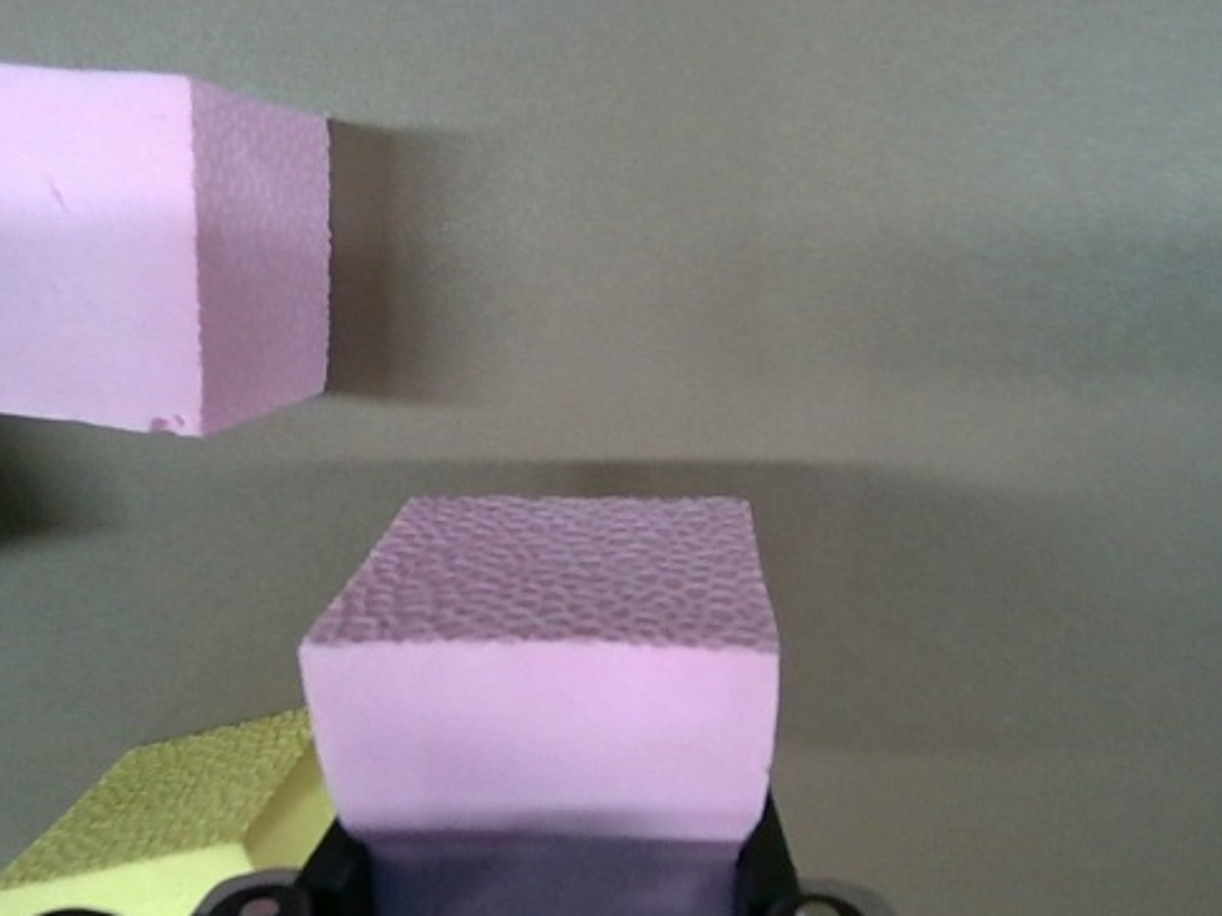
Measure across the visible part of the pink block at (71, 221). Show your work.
Physical size ≈ 5.8 cm
Opposite edges: (55, 415), (85, 72)
Size in pixels = √((85 − 55)² + (415 − 72)²) = 344 px
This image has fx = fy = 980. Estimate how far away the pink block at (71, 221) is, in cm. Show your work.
Distance from the camera = focal length × physical size / size in pixels = 980 × 5.8 / 344 = 16.5 cm
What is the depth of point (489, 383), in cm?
22.7
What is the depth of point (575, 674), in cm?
12.2
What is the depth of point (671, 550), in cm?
15.1
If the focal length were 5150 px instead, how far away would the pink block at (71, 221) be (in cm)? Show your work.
Distance from the camera = focal length × physical size / size in pixels = 5150 × 5.8 / 344 = 86.8 cm
